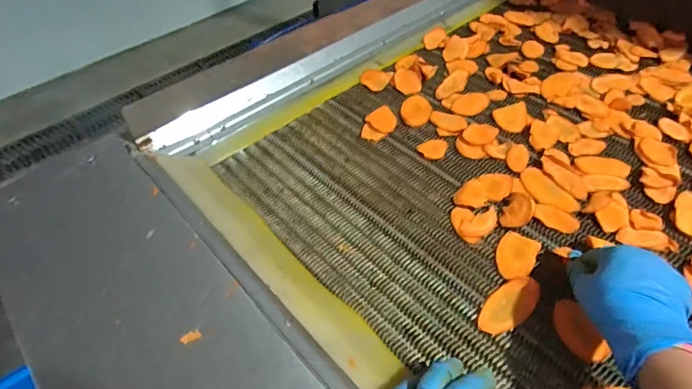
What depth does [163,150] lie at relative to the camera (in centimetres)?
56.6

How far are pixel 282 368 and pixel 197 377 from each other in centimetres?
7.4

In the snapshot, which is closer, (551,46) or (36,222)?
(36,222)

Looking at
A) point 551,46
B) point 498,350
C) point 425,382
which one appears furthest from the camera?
point 551,46

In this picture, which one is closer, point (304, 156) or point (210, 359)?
point (210, 359)

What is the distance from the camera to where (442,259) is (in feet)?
1.59

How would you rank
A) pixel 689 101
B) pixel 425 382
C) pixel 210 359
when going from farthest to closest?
pixel 689 101 → pixel 210 359 → pixel 425 382

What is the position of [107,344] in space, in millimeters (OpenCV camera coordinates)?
(-218, 137, 381)

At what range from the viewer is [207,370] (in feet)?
1.19

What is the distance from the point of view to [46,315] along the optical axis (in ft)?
1.31

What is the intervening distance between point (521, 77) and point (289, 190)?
427 mm

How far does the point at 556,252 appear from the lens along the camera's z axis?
18.41 inches

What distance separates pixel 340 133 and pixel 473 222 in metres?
0.23

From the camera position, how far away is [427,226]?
0.51 meters

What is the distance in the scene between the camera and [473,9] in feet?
2.80

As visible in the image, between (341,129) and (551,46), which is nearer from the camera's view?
(341,129)

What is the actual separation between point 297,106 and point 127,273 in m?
0.36

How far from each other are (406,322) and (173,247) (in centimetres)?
26.0

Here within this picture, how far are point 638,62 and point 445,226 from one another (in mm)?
511

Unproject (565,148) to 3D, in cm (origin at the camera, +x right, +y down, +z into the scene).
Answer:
(30.8, -6.5, 58.3)

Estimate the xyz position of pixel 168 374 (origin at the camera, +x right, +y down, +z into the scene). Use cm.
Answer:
(-15.5, 15.7, 36.3)

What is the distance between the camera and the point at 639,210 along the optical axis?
0.51m

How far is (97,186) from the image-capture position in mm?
500
